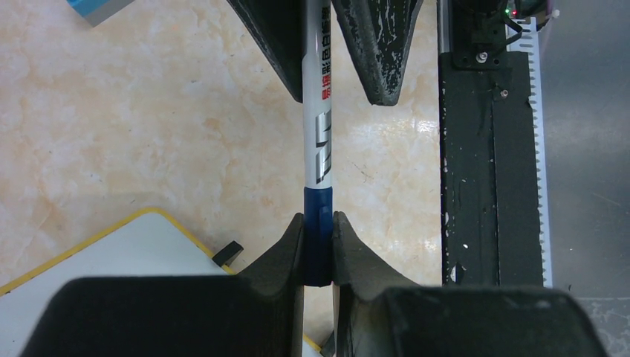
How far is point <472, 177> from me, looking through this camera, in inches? approx. 15.4 in
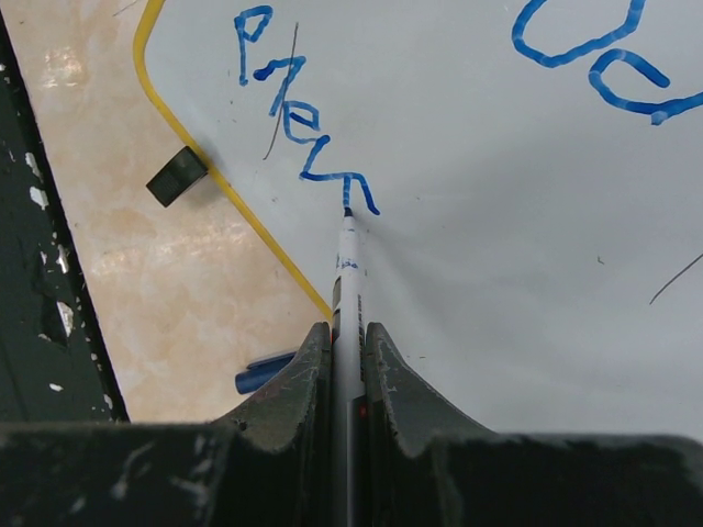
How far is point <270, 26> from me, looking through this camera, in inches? approx. 6.4 in
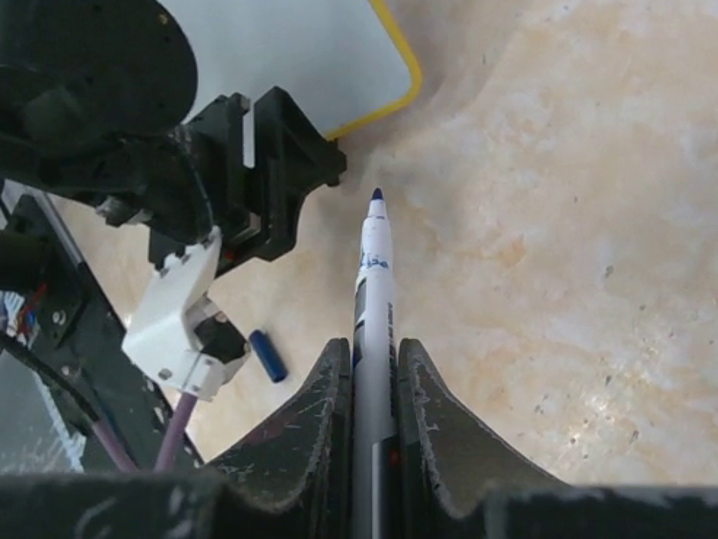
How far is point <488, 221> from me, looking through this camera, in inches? approx. 14.7 in
